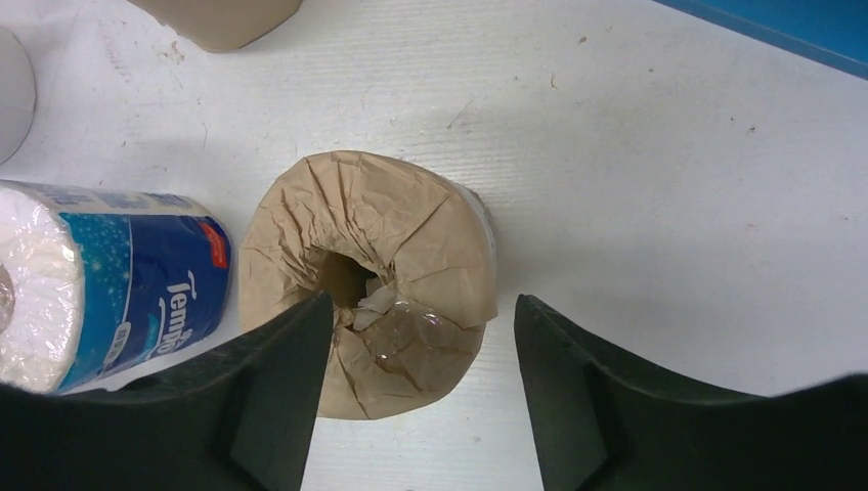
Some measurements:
<question>Suppose a check flags an error unless the blue-and-white plastic-wrapped paper towel roll at (116, 256) sits left of the gripper from the camera's view. Would the check pass?</question>
<answer>Yes</answer>
<question>To grab the brown-paper-wrapped roll at (369, 232) from the side while staying clear of the blue-and-white plastic-wrapped paper towel roll at (116, 256), approach from its left or right side, camera's view?</question>
<answer>Right</answer>
